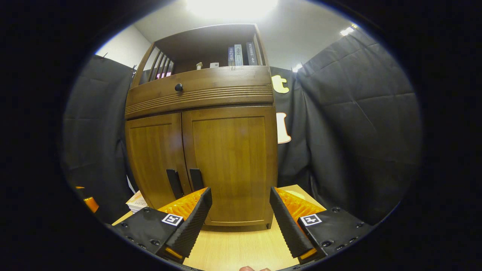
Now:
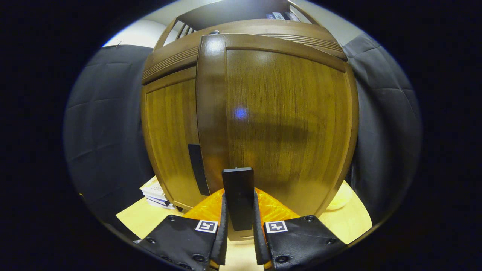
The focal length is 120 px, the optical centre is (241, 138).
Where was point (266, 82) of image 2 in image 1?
[201, 128]
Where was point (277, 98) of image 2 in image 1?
[205, 134]
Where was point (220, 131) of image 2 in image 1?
[185, 147]
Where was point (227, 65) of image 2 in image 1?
[187, 120]
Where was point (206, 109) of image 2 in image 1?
[180, 139]
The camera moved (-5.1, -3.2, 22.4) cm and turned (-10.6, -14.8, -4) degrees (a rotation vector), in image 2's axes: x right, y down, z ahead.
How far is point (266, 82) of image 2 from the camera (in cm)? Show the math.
Match in image 1: (201, 128)
Lens distortion: too large to triangulate
Depth by eye ≈ 11.7 cm
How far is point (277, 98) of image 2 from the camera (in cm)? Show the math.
Match in image 1: (205, 134)
Lens distortion: too large to triangulate
Depth by eye ≈ 12.0 cm
